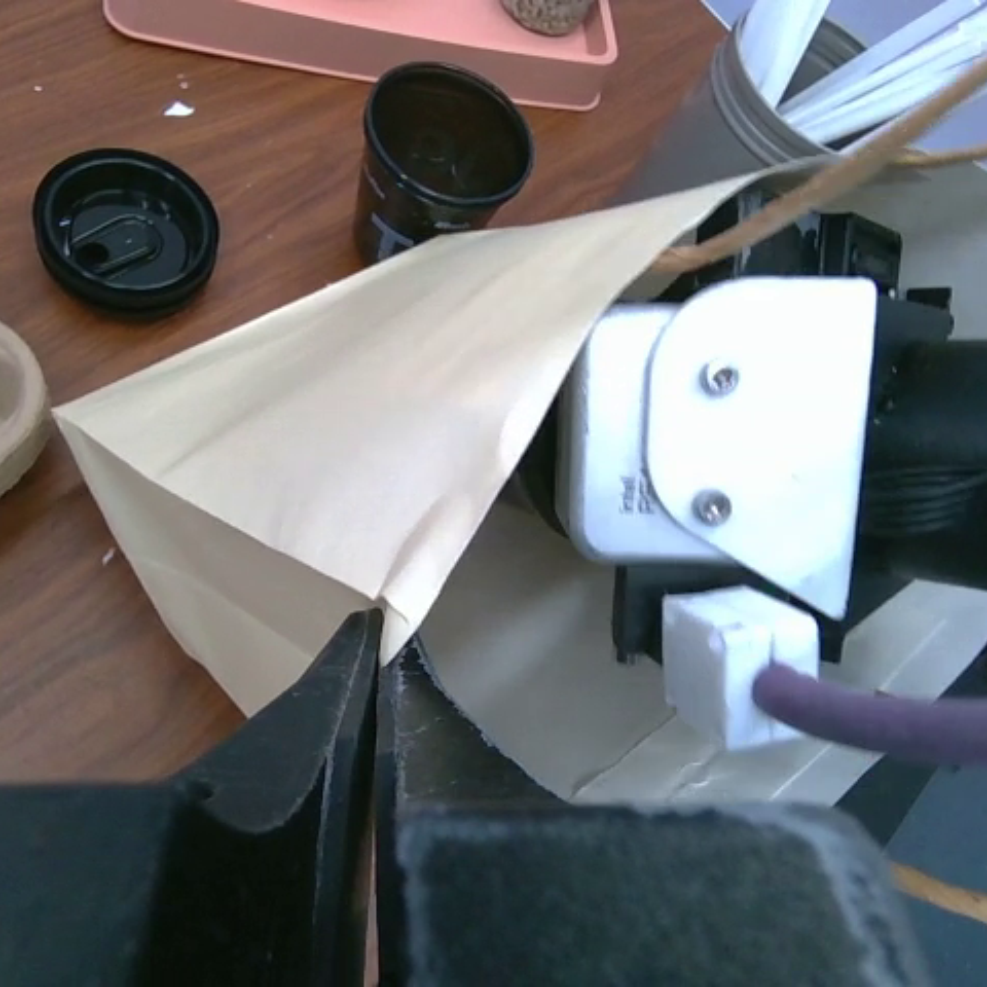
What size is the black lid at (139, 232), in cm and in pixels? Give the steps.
Physical size ~ 8.7 cm
Edge pixels: (34, 223), (216, 240)
Size in pixels = sqrt((216 - 34)**2 + (240 - 223)**2) = 183 px
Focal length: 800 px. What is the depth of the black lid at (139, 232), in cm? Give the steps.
Distance from the camera = focal length * physical size / size in pixels = 800 * 8.7 / 183 = 38.0 cm
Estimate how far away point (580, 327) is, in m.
0.130
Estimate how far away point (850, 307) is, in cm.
11.6
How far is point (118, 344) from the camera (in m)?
0.417
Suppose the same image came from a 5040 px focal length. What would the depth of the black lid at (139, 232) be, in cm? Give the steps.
Distance from the camera = focal length * physical size / size in pixels = 5040 * 8.7 / 183 = 239.6 cm
